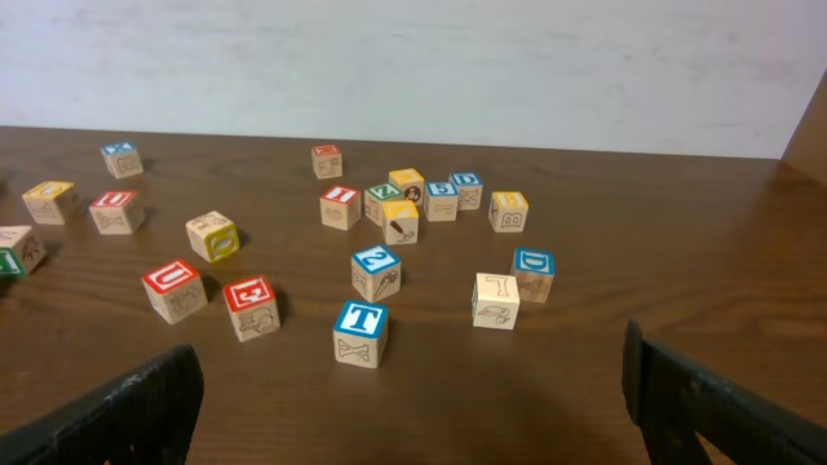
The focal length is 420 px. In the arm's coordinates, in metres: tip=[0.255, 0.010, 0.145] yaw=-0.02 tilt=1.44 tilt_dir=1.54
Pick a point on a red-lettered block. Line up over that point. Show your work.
Red-lettered block: pixel (173, 284)
Spot straight below the gripper: below the image
Gap right in the image: about -0.165 m
Gap up in the image: about 0.168 m
Image right, in the arm's axes = (cos(yaw), sin(yaw)) = (cos(-0.02), sin(-0.02)) = (1.000, -0.020)
Image up, in the arm's axes = (-sin(yaw), cos(yaw)) = (0.020, 1.000)
Move = gap right * image right + gap up * image up = -0.165 * (1.000, -0.020) + 0.168 * (0.020, 1.000) = (-0.162, 0.171) m
New position = tip + move = (0.255, 0.010) + (-0.162, 0.171) = (0.093, 0.181) m
Length of the move = sqrt((-0.162)^2 + 0.171^2) = 0.236 m
Lined up to begin with (within 0.02 m)? 0.236 >= 0.02, so no
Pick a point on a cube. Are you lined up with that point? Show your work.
Cube: pixel (359, 331)
Spot straight below the gripper: below the image
Gap right in the image: about -0.030 m
Gap up in the image: about 0.132 m
Image right, in the arm's axes = (cos(yaw), sin(yaw)) = (cos(-0.02), sin(-0.02)) = (1.000, -0.020)
Image up, in the arm's axes = (-sin(yaw), cos(yaw)) = (0.020, 1.000)
Move = gap right * image right + gap up * image up = -0.030 * (1.000, -0.020) + 0.132 * (0.020, 1.000) = (-0.027, 0.133) m
New position = tip + move = (0.255, 0.010) + (-0.027, 0.133) = (0.228, 0.143) m
Length of the move = sqrt((-0.027)^2 + 0.133^2) = 0.136 m
Lined up (within 0.02 m)? 0.136 >= 0.02, so no
